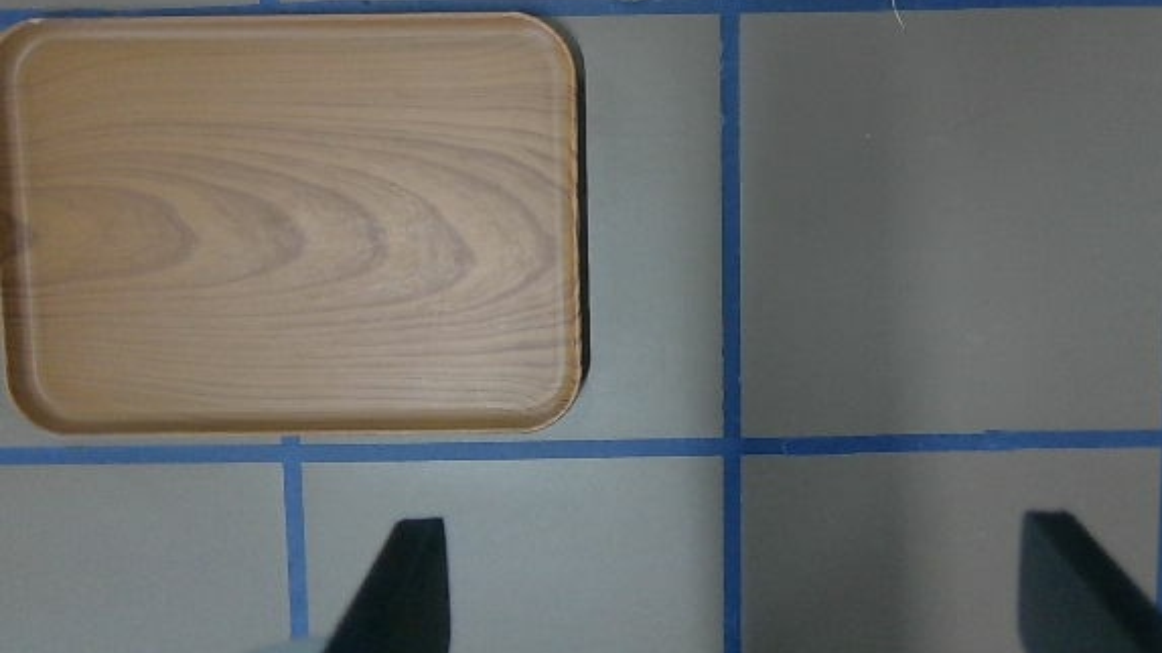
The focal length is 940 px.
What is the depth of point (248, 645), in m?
0.530
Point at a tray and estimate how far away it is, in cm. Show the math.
Position in the image: (280, 224)
Edge pixels: (290, 16), (293, 429)
Apparent size = sqrt((293 - 290)^2 + (429 - 16)^2) = 413 px
Actual size: about 22.4 cm
Distance from the camera = focal length * actual size / apparent size = 940 * 22.4 / 413 = 51.0 cm
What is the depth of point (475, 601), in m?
0.528
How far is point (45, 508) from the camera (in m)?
0.521
